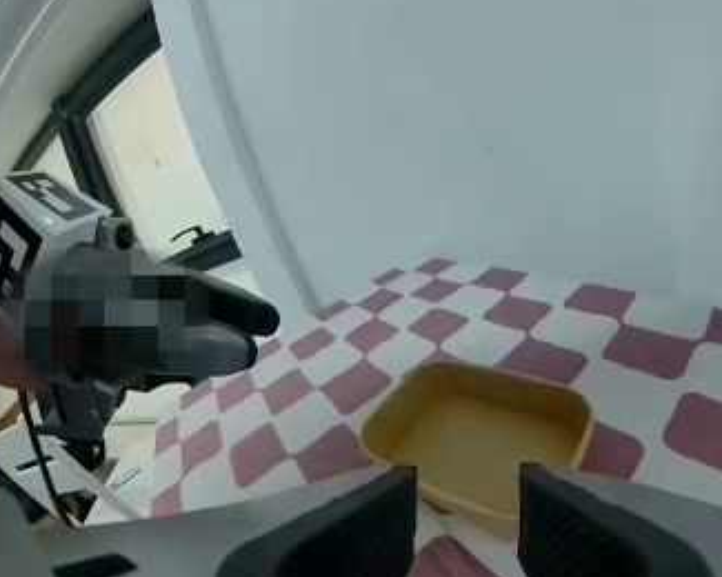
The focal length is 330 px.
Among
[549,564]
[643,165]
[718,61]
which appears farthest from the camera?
[643,165]

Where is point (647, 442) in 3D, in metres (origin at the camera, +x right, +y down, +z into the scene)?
(0.204, 0.119, 0.173)

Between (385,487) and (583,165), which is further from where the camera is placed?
(583,165)

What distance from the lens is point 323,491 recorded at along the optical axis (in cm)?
9.1

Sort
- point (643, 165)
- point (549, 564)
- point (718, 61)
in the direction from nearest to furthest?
point (549, 564) → point (718, 61) → point (643, 165)

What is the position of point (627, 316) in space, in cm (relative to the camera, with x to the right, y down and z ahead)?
(29.1, 3.0, 29.2)

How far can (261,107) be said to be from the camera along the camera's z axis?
2.456 ft

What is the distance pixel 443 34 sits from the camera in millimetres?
566

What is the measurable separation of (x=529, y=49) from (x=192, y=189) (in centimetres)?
117.4

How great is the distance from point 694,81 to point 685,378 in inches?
22.25

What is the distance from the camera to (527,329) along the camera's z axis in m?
0.36

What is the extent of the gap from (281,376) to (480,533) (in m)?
0.38

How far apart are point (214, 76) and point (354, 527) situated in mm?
910

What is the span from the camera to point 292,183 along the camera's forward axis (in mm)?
807

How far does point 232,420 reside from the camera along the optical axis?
0.46 meters

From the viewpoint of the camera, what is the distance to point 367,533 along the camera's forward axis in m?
0.08

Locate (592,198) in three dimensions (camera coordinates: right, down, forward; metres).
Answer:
(0.487, -0.207, 0.599)

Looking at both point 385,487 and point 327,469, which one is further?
point 327,469

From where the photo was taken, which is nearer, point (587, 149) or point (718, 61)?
point (718, 61)

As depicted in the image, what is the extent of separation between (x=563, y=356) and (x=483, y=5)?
66.7 centimetres

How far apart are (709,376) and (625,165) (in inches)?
22.30

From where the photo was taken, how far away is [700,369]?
0.19 metres

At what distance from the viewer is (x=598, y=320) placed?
0.31 meters
